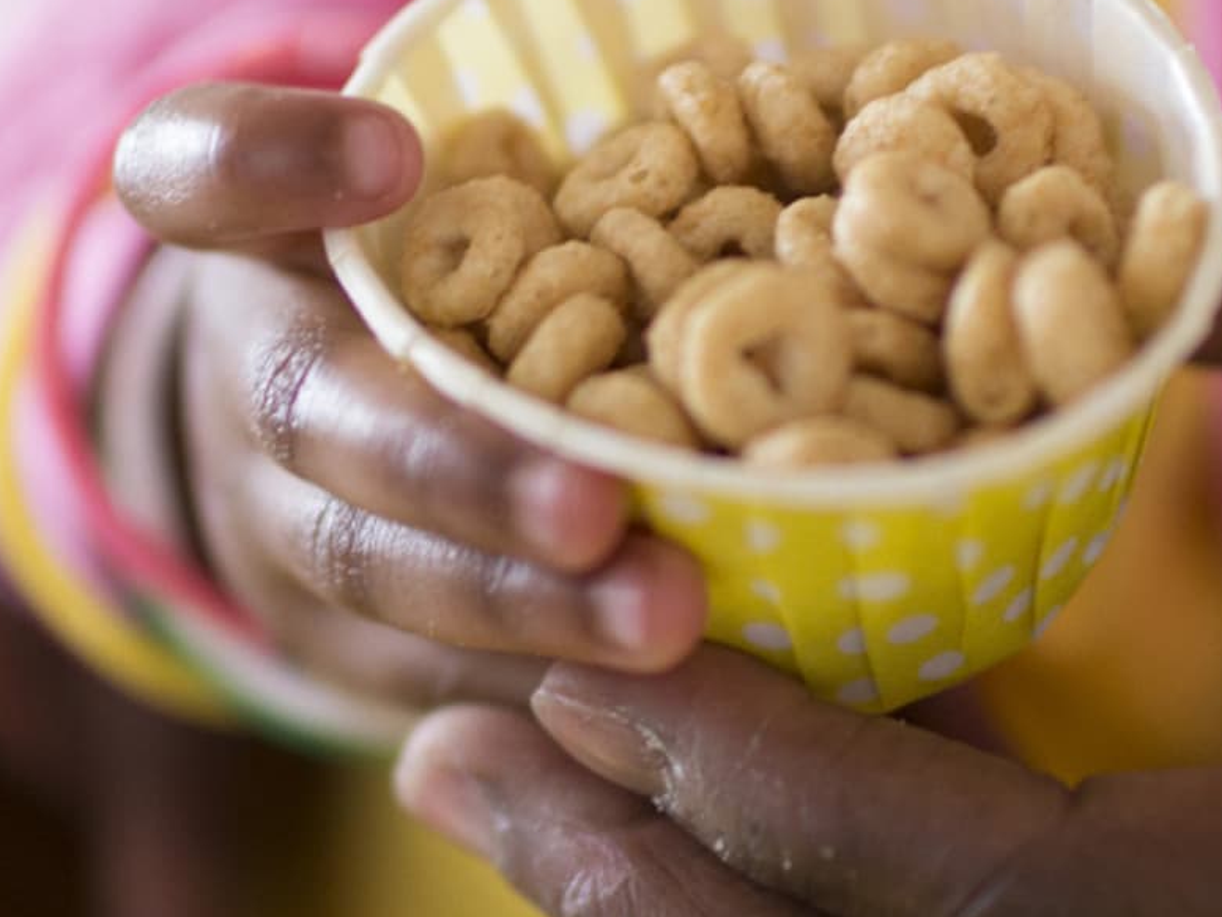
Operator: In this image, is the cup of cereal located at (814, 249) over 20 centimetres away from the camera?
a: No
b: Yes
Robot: b
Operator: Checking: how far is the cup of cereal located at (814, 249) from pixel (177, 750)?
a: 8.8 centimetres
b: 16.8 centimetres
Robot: b
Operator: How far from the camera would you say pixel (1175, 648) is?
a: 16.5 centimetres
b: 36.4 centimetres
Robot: b
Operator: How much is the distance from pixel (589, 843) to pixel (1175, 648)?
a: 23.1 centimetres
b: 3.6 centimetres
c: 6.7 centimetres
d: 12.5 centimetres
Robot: d
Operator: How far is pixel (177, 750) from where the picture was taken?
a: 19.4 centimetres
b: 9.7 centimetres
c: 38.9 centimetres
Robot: c
